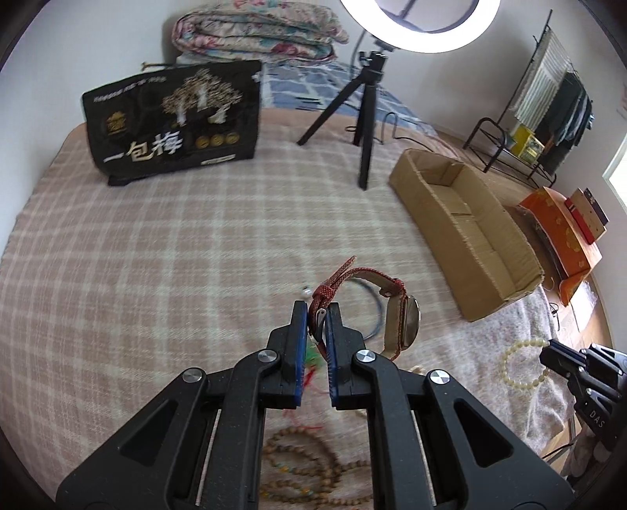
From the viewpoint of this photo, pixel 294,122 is 426 mm away.
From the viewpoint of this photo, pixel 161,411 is 45 mm away.
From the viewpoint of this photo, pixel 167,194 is 257 mm away.
